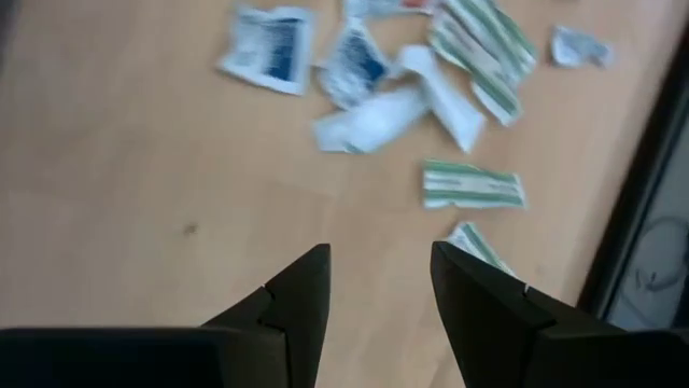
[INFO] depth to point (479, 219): 265 mm
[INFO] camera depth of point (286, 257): 225 mm
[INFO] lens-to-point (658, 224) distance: 302 mm
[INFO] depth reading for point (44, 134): 174 mm
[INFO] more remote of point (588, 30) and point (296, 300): point (588, 30)
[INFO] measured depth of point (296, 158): 216 mm
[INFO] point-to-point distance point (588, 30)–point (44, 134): 366 mm
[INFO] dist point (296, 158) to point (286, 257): 63 mm
